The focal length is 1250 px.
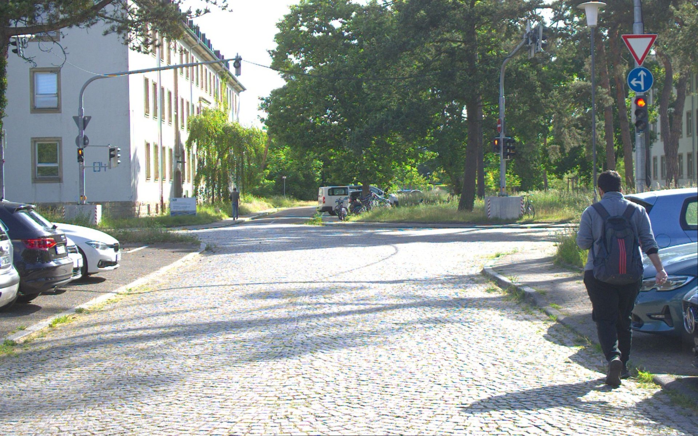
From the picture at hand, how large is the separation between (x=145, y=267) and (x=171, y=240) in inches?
345

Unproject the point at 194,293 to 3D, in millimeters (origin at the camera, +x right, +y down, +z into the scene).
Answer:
(-2279, 1197, 18700)

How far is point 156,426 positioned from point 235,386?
1.66 metres

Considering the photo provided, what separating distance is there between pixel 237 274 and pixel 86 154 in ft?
135

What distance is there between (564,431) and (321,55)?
65.1 meters

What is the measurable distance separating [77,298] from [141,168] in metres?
44.6

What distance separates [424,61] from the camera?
5793cm

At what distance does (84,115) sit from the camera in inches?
2445

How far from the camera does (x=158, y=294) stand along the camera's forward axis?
19290 millimetres

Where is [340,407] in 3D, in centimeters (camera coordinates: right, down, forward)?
(-4, 134, 866)

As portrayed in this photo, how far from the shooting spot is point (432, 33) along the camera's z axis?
5472 cm

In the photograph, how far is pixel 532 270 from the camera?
21857mm

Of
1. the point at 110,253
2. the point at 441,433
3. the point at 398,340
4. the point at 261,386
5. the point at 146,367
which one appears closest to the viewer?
the point at 441,433

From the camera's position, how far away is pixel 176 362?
11.1 metres

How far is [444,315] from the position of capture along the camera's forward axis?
1493 centimetres

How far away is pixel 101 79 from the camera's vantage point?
52.8 m

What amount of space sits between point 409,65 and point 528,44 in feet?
23.5

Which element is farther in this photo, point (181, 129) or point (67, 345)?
point (181, 129)

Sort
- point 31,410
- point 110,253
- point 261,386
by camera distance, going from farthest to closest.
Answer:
point 110,253, point 261,386, point 31,410

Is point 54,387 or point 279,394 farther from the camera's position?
point 54,387

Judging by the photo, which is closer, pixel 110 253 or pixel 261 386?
pixel 261 386

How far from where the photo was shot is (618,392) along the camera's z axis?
9626 millimetres

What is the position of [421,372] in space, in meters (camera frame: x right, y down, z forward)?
(0.62, 1.30, 10.21)
